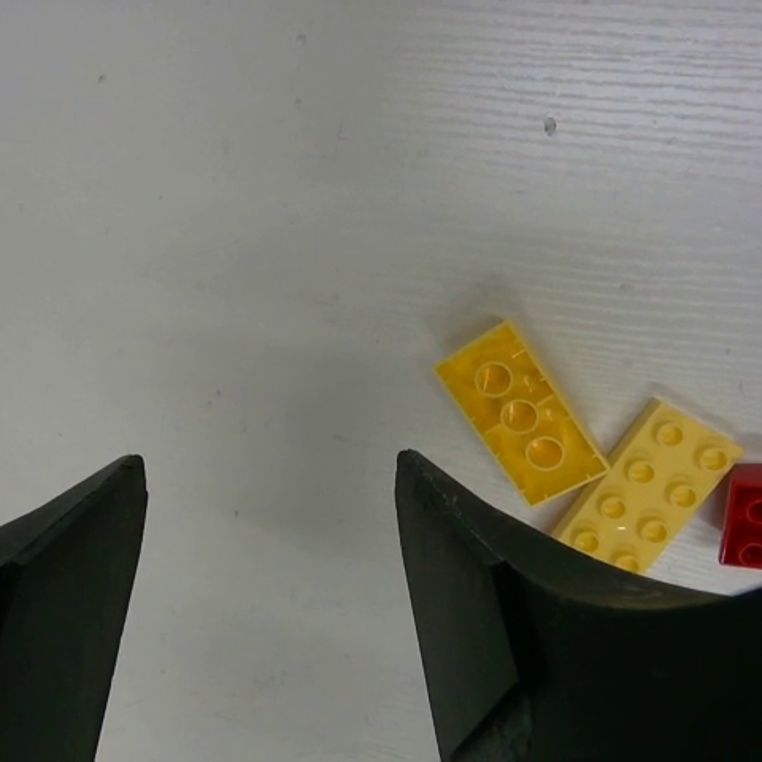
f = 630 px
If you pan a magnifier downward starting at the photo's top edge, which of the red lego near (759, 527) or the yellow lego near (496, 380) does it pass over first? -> The yellow lego
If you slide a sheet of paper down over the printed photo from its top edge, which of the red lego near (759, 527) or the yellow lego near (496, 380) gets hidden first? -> The yellow lego
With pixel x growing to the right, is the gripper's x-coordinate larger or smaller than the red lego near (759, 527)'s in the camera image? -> Smaller
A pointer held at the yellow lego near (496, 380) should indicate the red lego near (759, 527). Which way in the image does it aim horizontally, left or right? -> Right
